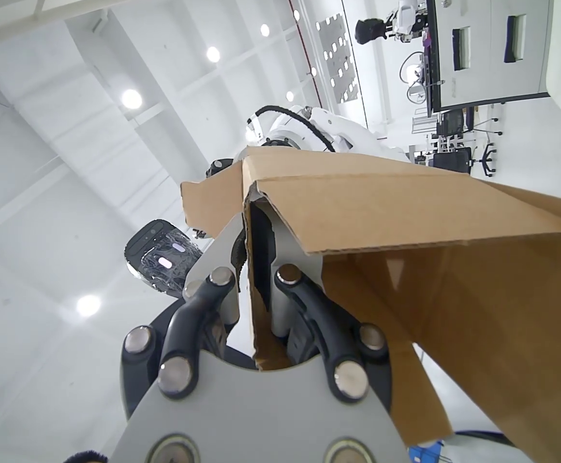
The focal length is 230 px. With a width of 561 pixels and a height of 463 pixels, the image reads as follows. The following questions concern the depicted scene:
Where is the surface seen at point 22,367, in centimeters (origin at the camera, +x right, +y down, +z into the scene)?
(-270.1, 143.7, 213.3)

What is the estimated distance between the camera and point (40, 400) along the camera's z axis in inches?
89.95

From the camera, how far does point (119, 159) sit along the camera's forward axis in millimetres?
2390

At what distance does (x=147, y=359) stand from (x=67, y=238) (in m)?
3.203

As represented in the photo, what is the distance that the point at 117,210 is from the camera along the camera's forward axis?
2409mm

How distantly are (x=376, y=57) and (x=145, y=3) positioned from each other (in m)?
5.045

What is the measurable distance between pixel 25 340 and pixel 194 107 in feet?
11.466

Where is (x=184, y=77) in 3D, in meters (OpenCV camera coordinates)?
(-1.451, -2.304, 3.238)

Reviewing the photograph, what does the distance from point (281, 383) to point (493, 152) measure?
4796mm

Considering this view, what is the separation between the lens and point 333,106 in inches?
254.39

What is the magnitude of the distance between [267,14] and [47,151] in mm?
5215

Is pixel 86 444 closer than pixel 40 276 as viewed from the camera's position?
No

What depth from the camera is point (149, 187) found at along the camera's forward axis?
104.65 inches

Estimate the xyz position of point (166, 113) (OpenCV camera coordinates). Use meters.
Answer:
(-1.577, -1.595, 2.982)

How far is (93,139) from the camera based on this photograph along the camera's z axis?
2.193 meters

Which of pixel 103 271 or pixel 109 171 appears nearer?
pixel 109 171

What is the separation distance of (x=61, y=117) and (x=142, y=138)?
897 mm

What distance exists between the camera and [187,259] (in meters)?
0.537

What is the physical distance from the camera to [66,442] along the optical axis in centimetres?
245.9

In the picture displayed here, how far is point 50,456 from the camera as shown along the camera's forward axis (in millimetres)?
2337

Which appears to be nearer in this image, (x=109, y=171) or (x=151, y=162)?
(x=109, y=171)

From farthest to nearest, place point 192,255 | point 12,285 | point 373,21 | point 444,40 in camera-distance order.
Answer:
point 12,285
point 373,21
point 444,40
point 192,255

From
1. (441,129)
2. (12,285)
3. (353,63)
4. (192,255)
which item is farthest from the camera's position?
(353,63)
